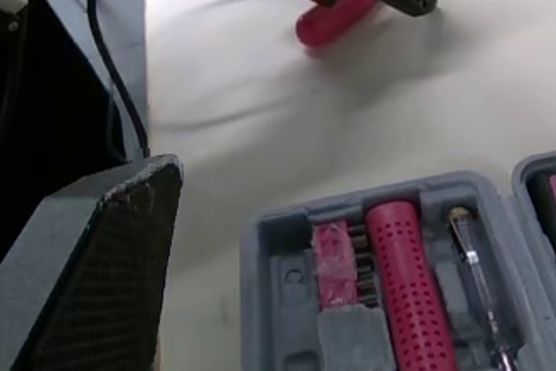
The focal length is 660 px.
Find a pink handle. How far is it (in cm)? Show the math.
Location: (425, 365)
Edges: (390, 319), (440, 307)
Span in the image = sqrt((440 - 390)**2 + (319 - 307)**2) = 51 px
True span ~ 2.1 cm
Depth = focal length * true span / span in the image = 660 * 2.1 / 51 = 27.2 cm
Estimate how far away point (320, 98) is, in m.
0.39
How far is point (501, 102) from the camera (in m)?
0.37
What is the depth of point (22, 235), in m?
0.07
